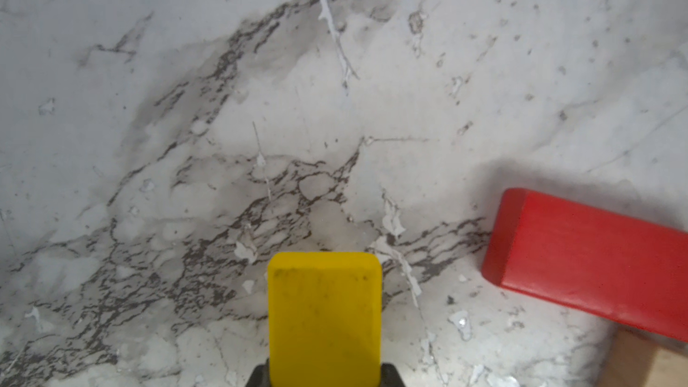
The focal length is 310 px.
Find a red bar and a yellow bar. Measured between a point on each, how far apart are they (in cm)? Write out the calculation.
Red bar: pixel (633, 271), depth ≈ 9.3 cm
Yellow bar: pixel (322, 286), depth ≈ 7.9 cm
Gap in the image plane ≈ 9.3 cm
Depth gap = 9.3 − 7.9 = 1.4 cm
Total distance = √(gap in the image plane² + depth gap²) = √(9.3² + 1.4²) = 9.4 cm
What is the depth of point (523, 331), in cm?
11.0
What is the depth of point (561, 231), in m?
0.094
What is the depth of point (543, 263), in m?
0.095
